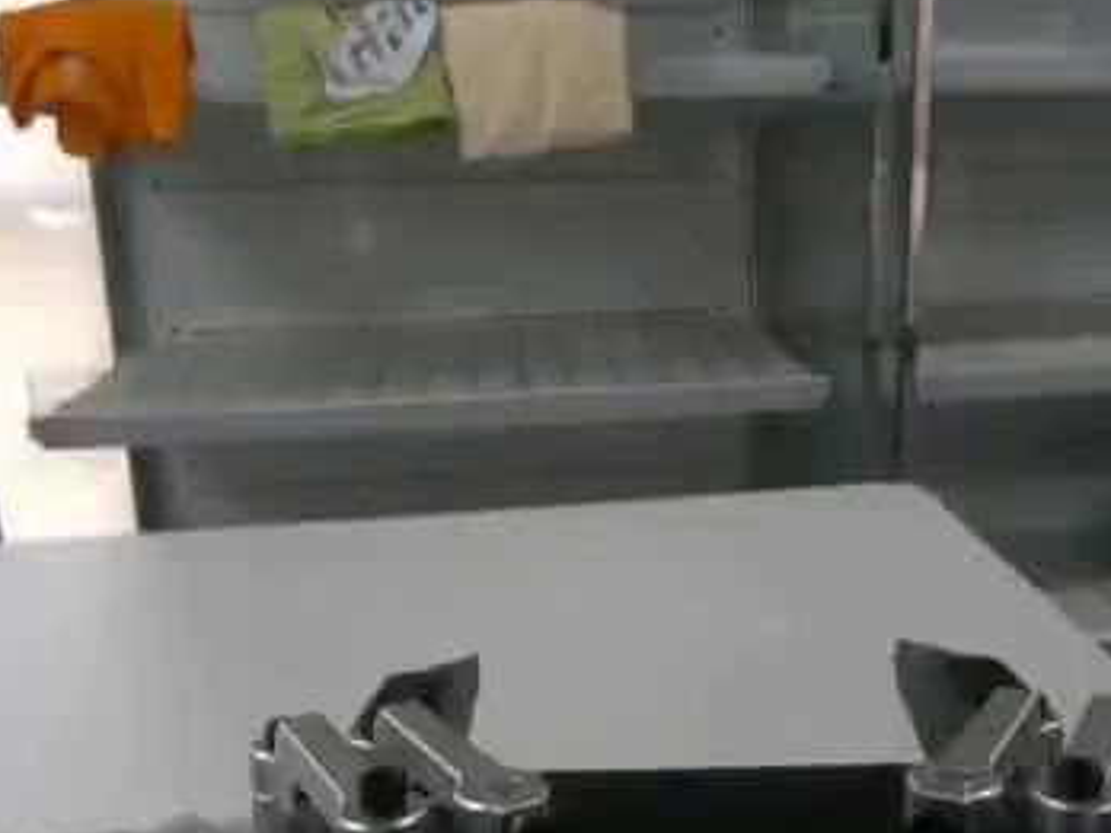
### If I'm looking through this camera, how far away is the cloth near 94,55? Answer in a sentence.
In this image, the depth of the cloth near 94,55 is roughly 105.3 centimetres.

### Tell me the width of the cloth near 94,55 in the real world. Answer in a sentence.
The width of the cloth near 94,55 is 18.5 centimetres.

